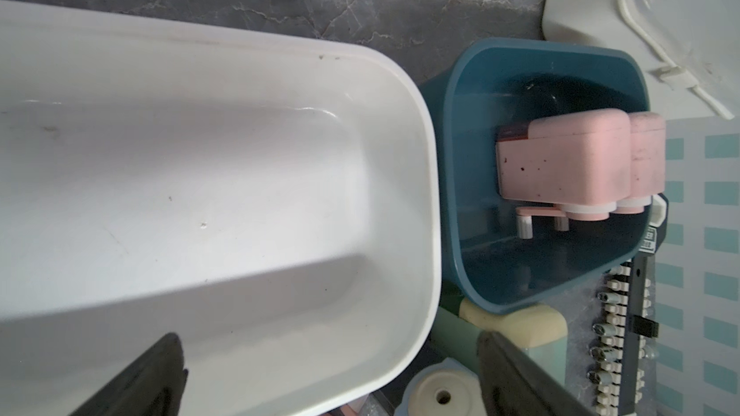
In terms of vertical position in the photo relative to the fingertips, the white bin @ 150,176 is further up.
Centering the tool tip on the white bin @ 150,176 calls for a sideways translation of 10 centimetres to the left.
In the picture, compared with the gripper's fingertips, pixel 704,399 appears lower.
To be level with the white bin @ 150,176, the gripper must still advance 9 centimetres.
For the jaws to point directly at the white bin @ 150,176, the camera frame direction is up.
